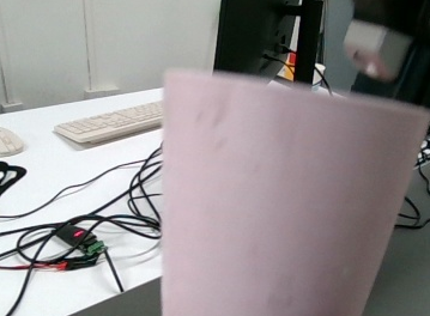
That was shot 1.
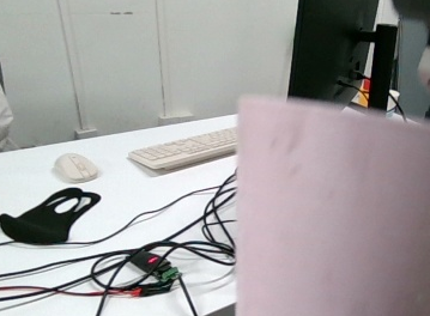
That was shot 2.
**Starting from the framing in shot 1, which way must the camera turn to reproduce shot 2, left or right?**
left

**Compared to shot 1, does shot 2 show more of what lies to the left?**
yes

